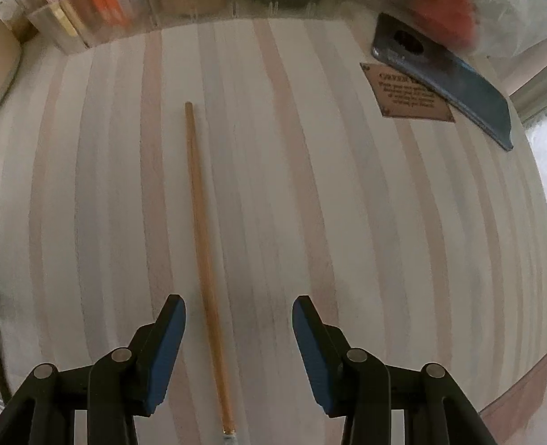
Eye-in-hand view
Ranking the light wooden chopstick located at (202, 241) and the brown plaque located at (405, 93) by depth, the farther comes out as the brown plaque.
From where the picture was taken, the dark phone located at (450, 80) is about 185 mm away.
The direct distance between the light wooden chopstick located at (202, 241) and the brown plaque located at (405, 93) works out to 190 mm.
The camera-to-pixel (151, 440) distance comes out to 129 mm.
